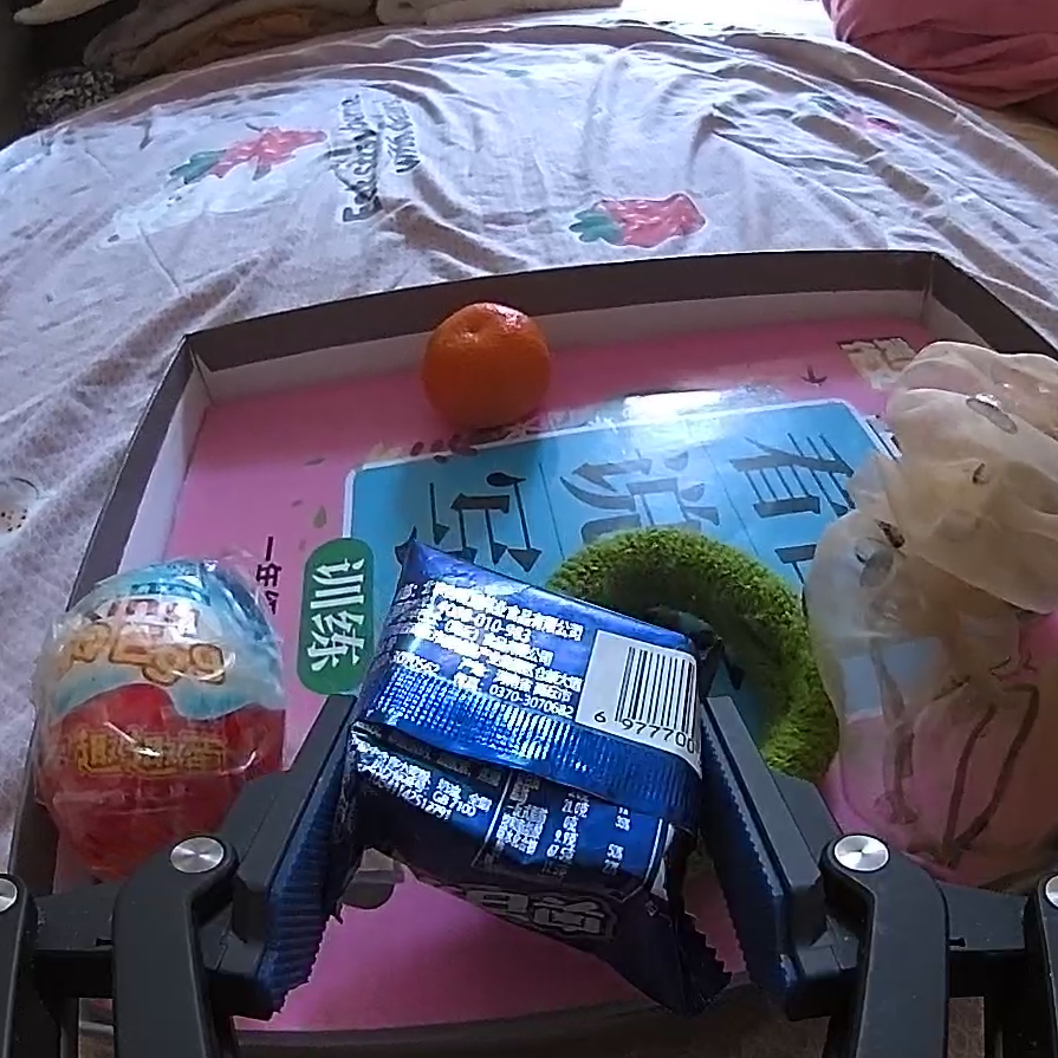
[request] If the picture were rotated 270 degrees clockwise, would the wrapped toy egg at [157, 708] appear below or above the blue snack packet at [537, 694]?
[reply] below
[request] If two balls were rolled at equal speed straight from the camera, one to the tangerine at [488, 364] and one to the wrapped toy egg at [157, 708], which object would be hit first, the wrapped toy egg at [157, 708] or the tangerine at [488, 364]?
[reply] the wrapped toy egg
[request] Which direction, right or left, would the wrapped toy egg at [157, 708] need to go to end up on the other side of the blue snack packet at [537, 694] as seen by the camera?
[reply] right
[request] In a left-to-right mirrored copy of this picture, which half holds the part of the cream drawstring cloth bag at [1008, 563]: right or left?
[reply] left
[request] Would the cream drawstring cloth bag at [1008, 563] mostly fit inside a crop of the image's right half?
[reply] yes
